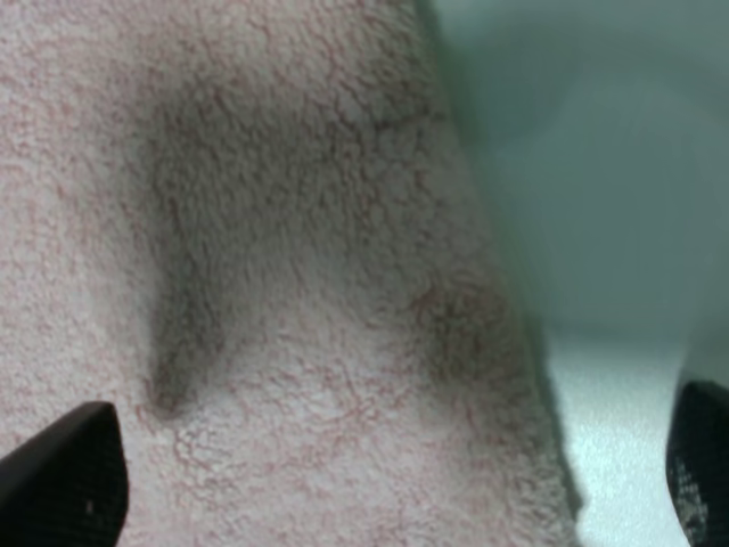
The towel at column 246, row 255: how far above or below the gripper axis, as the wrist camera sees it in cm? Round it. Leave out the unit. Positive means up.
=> 3
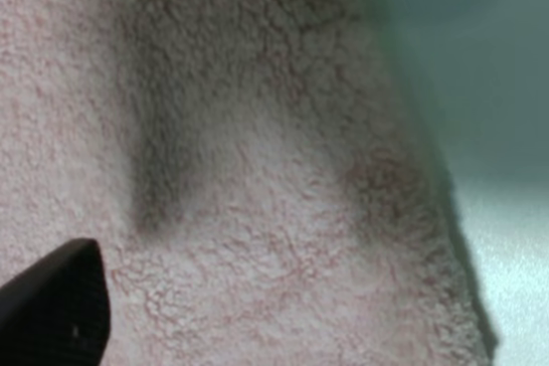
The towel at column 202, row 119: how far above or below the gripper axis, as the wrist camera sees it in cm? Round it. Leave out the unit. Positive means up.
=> 3
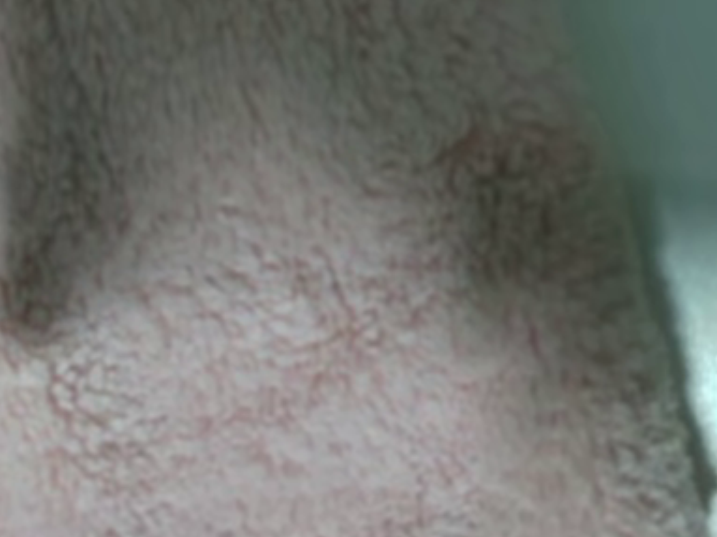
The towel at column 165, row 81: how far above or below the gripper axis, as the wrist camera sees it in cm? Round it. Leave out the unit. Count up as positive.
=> 3
